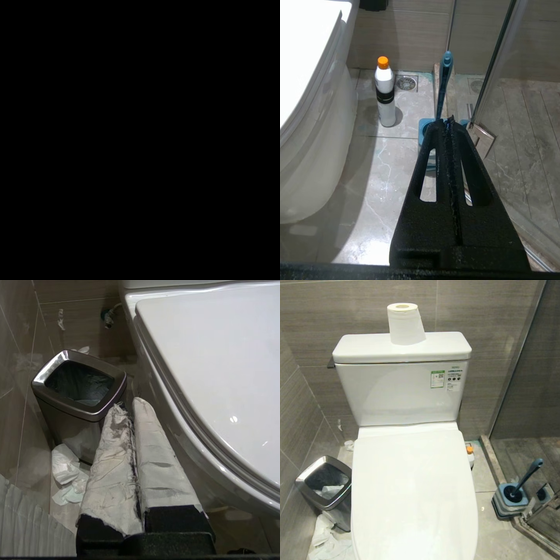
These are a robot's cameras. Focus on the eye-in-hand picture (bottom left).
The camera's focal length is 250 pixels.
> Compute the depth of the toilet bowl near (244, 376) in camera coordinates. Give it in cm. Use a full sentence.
The distance from the camera to the toilet bowl near (244, 376) is 44.9 centimetres.
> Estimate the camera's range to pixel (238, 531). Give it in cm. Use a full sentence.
The camera is separated from pixel (238, 531) by 73.8 centimetres.
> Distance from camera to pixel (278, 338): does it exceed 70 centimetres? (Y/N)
N
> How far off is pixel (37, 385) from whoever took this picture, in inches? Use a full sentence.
Pixel (37, 385) is at a depth of 23.9 inches.
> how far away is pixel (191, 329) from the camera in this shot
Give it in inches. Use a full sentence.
The estimated depth of pixel (191, 329) from the camera is 20.2 inches.
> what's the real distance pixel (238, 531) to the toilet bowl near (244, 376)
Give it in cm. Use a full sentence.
The 3D distance between pixel (238, 531) and the toilet bowl near (244, 376) comes to 48.6 centimetres.
